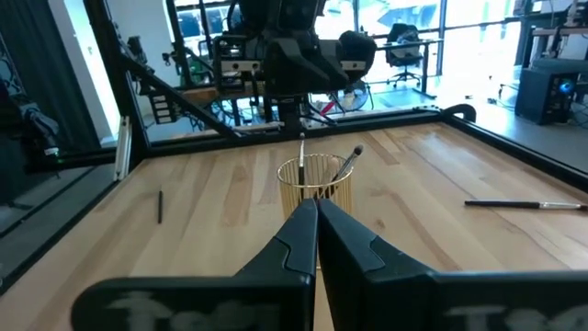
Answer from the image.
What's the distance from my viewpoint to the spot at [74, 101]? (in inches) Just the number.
121.6
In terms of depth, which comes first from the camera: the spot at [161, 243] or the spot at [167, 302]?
spot at [167, 302]
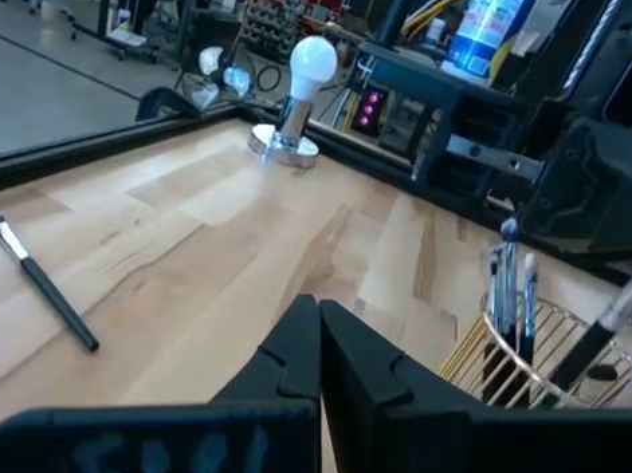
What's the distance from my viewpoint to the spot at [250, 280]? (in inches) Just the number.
12.7
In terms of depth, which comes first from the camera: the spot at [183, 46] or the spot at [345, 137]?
spot at [345, 137]
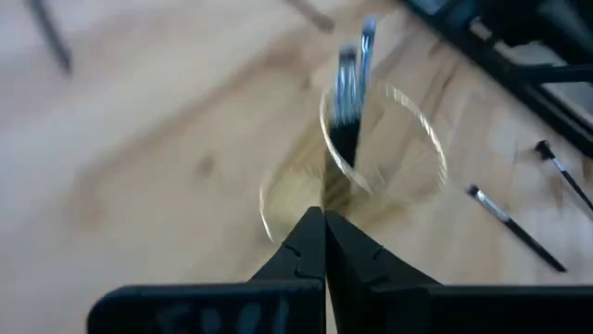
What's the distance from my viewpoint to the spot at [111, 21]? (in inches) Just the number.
9.9
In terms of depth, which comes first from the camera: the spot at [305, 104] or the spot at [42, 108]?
spot at [42, 108]
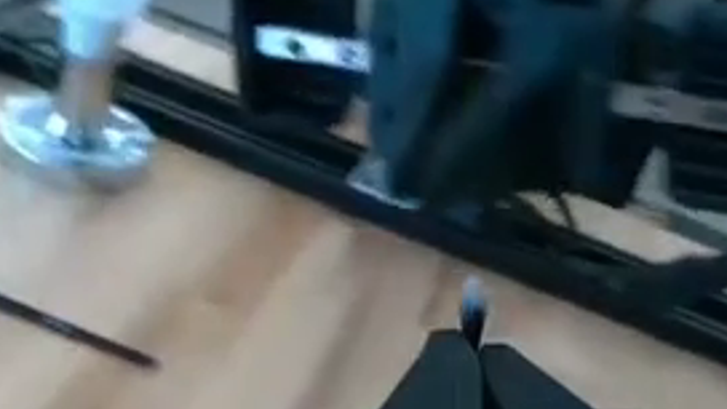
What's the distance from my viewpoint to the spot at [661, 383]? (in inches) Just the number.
22.0
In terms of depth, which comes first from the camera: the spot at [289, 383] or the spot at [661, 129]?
spot at [661, 129]
